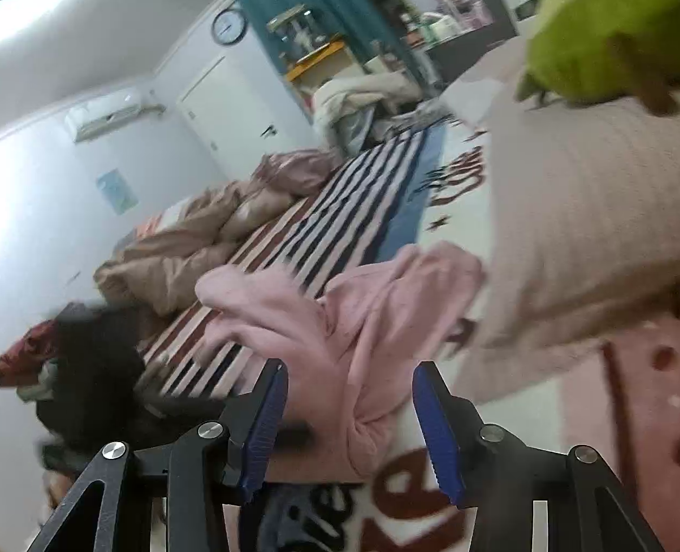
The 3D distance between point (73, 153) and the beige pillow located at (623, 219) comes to 3.42 m.
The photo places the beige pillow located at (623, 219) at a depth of 0.15 m.
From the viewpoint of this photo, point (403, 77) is 1.76 m away.
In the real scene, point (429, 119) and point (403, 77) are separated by 0.91 m, point to point.
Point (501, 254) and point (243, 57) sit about 3.58 m from each other.
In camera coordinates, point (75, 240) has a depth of 2.05 m.
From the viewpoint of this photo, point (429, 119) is 1.11 m away.
